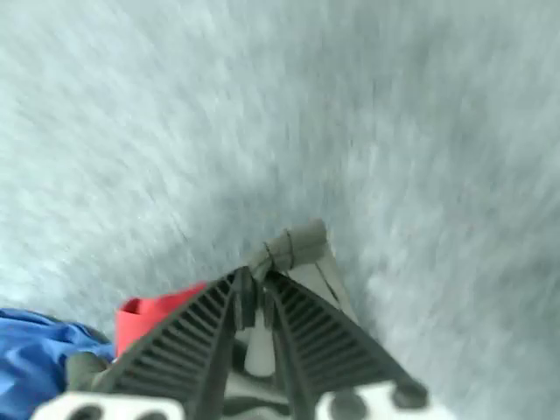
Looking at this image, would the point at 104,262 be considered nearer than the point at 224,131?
No

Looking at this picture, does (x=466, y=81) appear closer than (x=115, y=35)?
Yes

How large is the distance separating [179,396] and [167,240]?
186mm

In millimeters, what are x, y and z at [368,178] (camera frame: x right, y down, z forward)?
(51, -19, 224)

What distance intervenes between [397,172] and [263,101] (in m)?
0.086

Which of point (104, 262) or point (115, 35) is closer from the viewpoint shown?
point (115, 35)

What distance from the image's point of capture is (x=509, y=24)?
0.197m

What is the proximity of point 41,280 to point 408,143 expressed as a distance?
0.264 m

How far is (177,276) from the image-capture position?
0.258 m

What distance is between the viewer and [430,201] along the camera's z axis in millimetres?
219

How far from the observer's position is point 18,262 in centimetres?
28.5

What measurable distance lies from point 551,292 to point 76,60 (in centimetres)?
30.9

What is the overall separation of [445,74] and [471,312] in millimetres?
131

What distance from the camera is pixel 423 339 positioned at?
0.231m

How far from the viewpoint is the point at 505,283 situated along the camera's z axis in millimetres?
217

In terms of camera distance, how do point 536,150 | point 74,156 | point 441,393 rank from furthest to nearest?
point 74,156 > point 441,393 > point 536,150

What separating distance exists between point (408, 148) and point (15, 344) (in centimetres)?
28.0

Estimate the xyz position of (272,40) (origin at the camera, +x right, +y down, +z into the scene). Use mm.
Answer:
(-3, -95, 222)

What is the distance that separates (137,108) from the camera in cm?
24.6

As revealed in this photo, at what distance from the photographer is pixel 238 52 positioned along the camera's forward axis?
0.227 m

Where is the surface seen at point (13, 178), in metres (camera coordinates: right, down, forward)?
(-0.184, -0.022, 0.275)

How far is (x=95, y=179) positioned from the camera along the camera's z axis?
26.1cm

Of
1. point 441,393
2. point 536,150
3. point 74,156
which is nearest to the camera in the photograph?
point 536,150
